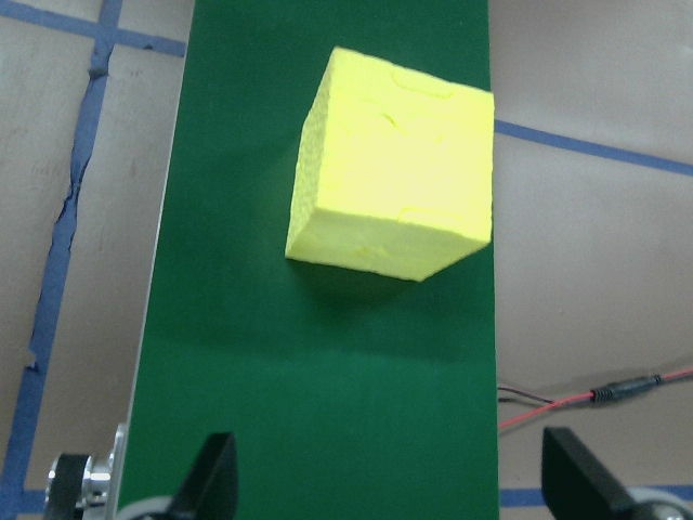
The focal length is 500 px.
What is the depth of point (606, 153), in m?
0.375
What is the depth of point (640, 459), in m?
0.323
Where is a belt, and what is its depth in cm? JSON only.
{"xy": [325, 380], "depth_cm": 20.4}
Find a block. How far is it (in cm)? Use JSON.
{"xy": [391, 165], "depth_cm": 16.5}
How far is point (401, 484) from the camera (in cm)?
20.3
